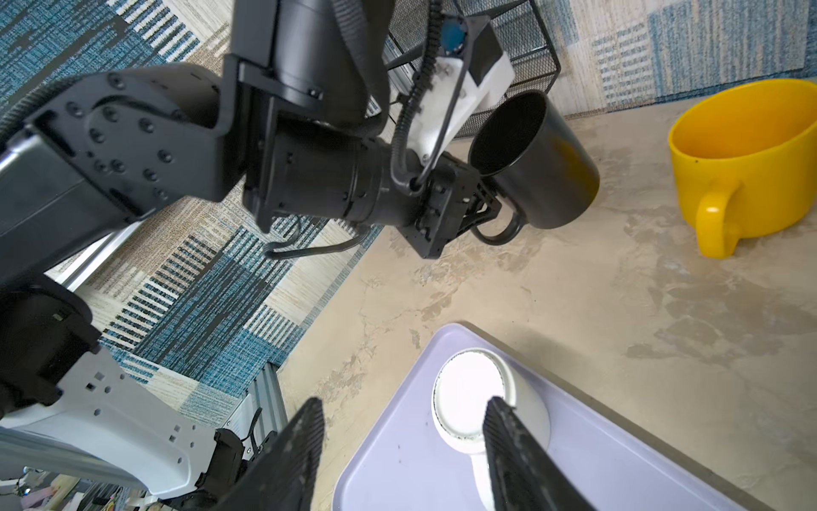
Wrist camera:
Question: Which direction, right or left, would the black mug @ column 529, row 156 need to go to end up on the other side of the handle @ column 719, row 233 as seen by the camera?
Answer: right

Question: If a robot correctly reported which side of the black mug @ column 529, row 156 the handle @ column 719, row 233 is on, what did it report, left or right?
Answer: right

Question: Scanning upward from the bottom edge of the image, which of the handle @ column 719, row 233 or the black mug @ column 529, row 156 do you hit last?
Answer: the black mug

